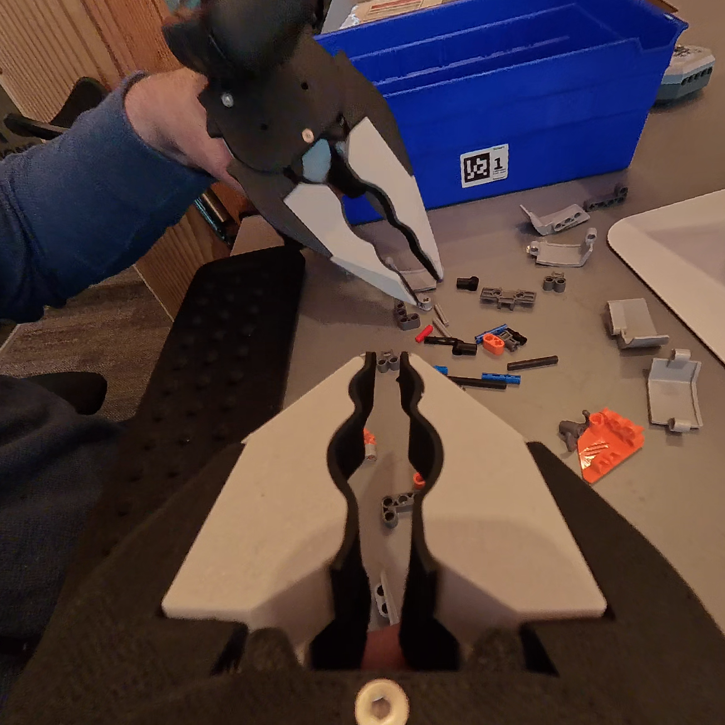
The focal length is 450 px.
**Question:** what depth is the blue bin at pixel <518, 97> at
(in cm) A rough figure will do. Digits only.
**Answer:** 35

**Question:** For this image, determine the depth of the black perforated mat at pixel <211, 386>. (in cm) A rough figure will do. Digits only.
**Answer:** 30

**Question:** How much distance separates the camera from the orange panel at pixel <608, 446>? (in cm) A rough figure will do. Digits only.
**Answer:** 23

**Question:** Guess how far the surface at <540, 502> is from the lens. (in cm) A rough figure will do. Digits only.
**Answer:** 8

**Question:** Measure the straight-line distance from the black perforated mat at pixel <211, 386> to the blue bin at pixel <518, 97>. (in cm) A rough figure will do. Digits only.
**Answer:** 31

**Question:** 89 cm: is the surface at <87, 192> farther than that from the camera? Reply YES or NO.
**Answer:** NO

